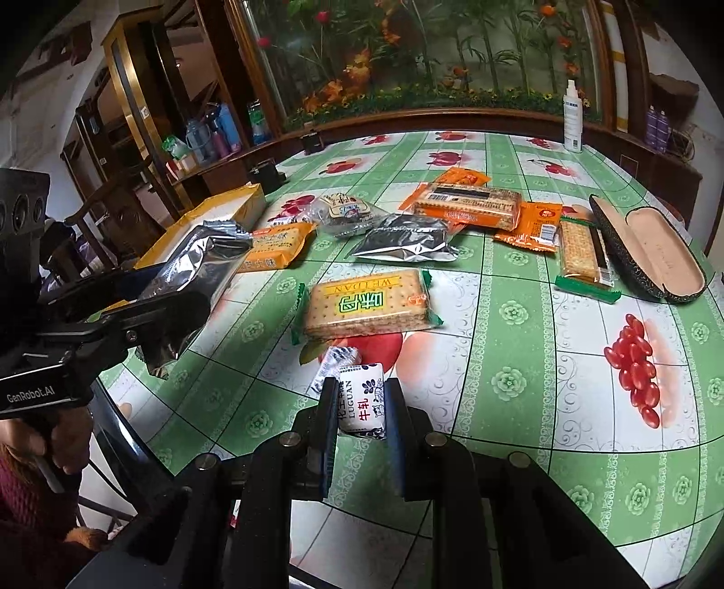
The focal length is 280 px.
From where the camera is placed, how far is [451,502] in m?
0.05

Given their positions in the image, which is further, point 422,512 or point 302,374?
point 302,374

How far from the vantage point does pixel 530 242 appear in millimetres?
215

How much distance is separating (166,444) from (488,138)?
2.461 feet

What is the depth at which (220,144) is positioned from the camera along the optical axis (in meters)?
1.41

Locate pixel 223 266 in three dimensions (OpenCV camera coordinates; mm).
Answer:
(-66, -23, 125)

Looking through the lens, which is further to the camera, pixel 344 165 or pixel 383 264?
pixel 344 165

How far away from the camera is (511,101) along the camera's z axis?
2.826ft

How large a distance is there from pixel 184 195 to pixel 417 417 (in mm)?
2405

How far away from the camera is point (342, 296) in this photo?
0.20 metres

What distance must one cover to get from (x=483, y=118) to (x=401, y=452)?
4.549 feet

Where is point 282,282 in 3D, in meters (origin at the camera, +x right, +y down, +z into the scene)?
(-0.076, -0.030, 0.272)

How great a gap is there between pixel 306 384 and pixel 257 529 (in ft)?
0.46

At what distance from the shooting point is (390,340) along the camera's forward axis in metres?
0.19

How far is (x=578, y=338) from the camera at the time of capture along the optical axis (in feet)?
0.49

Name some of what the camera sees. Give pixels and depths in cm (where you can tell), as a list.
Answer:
- small white nougat candy [364, 400]: 11.5 cm
- white spray bottle [572, 118]
- open glasses case [652, 249]
- WEIDAN cracker pack [366, 303]: 19.4 cm
- green-edged cracker pack [583, 253]: 17.6 cm

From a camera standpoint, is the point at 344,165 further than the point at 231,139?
No

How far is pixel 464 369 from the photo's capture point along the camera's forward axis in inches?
6.42
